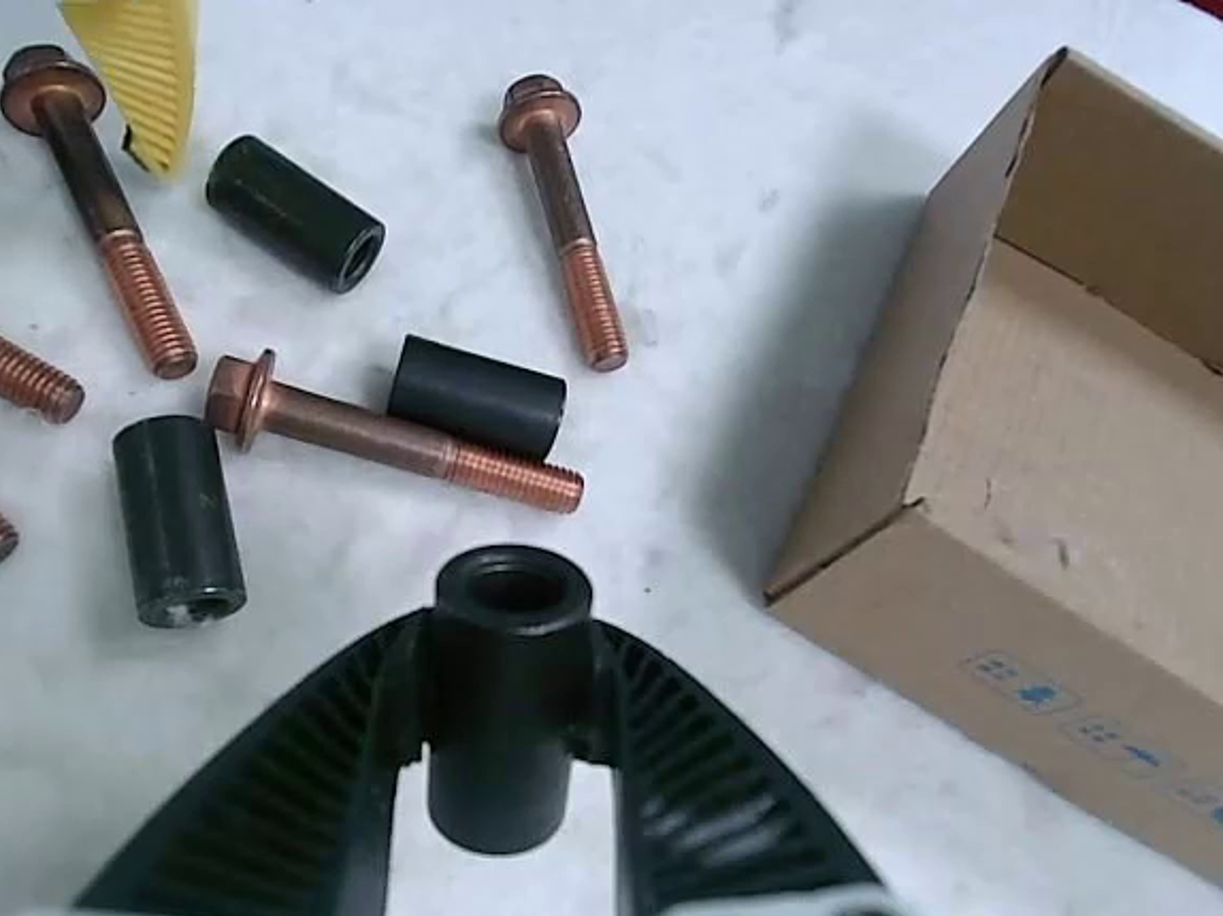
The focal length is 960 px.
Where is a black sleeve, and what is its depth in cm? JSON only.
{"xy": [501, 735], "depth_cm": 11.9}
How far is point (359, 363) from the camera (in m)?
0.20
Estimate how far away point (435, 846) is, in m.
0.16
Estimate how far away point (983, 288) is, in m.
0.25
